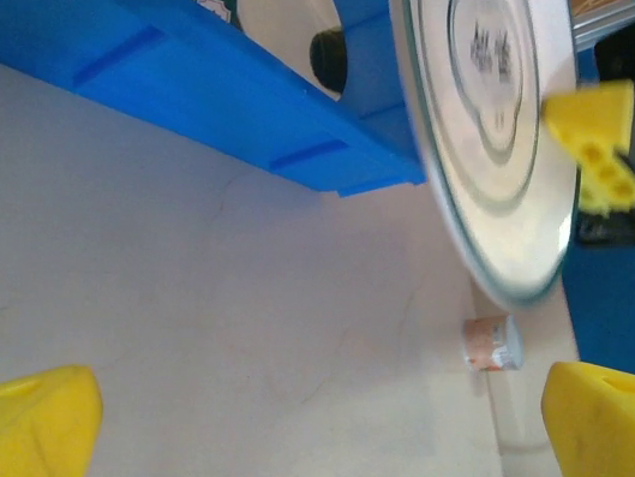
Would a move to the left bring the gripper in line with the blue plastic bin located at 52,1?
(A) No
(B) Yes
(B) Yes
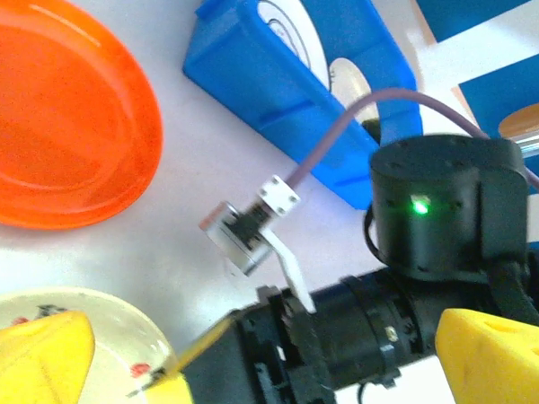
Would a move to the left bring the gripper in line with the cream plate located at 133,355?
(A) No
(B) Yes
(B) Yes
